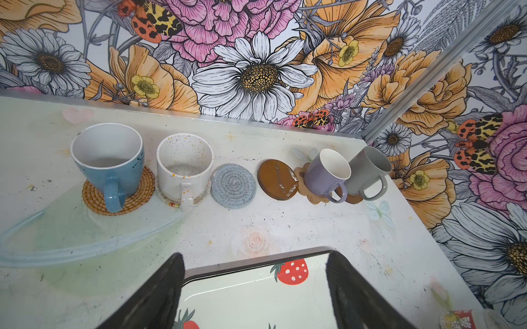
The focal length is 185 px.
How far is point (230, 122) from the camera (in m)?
0.574
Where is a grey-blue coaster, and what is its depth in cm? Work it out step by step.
Location: (233, 185)
Edges: (233, 163), (233, 208)
Size in pixels = 208 - 163 = 45 px
True size ≈ 10.8 cm
Distance from the camera = focal length × true size / size in pixels = 185 × 10.8 / 45 = 44.4 cm
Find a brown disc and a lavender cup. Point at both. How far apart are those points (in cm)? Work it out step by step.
Brown disc: pixel (278, 180), depth ≈ 46.6 cm
Lavender cup: pixel (328, 173), depth ≈ 42.3 cm
Offset across the image ≈ 11.2 cm
Depth offset = 46.6 - 42.3 = 4.3 cm
Distance = √(offset across the image² + depth offset²) = √(11.2² + 4.3²) = 12.0 cm
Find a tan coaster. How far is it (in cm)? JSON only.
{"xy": [136, 196], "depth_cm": 33.5}
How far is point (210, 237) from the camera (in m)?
0.341
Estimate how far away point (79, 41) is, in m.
0.367
